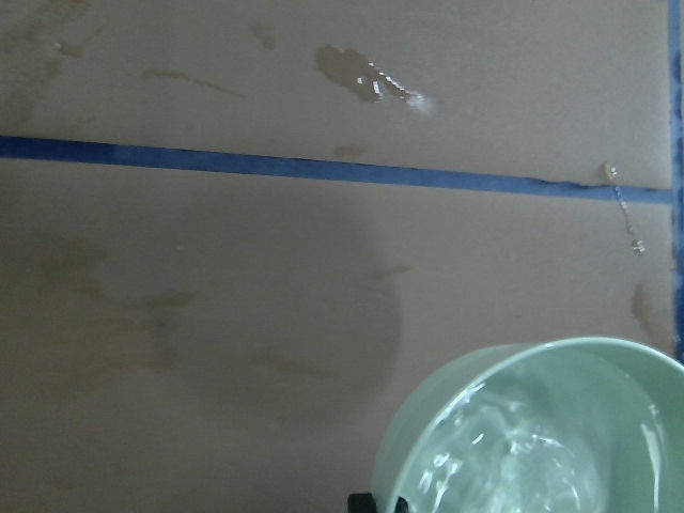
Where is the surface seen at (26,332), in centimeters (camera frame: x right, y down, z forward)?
(-14.7, 3.4, 23.0)

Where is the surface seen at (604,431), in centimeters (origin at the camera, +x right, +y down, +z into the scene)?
(10.4, 6.9, 19.8)

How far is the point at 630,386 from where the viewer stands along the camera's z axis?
0.630 ft

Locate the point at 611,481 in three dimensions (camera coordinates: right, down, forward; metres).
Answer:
(0.108, 0.089, 0.199)

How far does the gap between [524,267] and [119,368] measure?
0.225 m

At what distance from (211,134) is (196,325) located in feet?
0.316

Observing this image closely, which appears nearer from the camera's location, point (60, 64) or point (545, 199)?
point (60, 64)

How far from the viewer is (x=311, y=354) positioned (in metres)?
0.261

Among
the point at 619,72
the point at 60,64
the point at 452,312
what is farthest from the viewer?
the point at 619,72

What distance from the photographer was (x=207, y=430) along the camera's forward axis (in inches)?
9.75

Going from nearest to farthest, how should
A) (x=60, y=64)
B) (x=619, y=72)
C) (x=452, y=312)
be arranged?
1. (x=60, y=64)
2. (x=452, y=312)
3. (x=619, y=72)

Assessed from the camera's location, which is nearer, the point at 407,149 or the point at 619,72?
the point at 407,149

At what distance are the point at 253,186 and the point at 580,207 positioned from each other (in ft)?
0.642

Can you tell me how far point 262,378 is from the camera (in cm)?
25.4

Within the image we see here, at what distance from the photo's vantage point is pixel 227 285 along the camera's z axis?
251mm

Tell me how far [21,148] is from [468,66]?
0.236 m

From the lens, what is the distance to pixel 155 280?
0.797ft

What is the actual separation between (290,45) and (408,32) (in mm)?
68

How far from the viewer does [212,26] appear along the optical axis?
0.252 metres

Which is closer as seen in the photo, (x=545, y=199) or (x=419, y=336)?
(x=419, y=336)

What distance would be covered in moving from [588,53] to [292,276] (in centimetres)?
22.8

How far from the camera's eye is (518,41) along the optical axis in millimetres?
294

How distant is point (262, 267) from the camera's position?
0.838ft
